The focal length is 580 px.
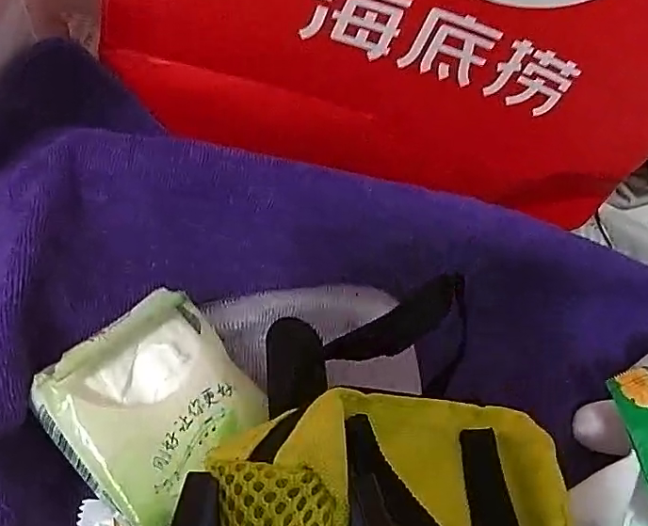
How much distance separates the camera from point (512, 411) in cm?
16.1

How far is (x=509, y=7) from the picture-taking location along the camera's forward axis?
16.6 centimetres

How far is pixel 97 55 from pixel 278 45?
0.07m

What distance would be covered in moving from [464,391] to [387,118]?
4.18 inches

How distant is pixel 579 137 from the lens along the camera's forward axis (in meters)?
0.21

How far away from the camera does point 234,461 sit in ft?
0.38

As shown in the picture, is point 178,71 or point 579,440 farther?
point 579,440

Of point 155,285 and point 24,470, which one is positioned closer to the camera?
point 24,470

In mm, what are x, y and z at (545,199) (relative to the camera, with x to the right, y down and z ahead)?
(97, -30, 242)

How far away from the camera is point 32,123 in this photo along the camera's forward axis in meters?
0.17

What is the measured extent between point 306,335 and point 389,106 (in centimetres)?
8.8

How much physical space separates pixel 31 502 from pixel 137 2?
0.508 ft

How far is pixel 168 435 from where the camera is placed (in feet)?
0.45

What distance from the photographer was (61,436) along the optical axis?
13.2 centimetres

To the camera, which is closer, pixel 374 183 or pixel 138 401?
pixel 138 401

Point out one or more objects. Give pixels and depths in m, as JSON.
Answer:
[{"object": "purple towel", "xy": [120, 218], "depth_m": 0.179}, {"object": "pale green tissue pack", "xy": [148, 407], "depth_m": 0.139}, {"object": "yellow pouch", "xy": [514, 470], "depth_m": 0.153}]

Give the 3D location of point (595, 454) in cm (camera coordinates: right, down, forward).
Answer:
(11.8, 7.8, 21.9)

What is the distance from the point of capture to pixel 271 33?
0.18 meters
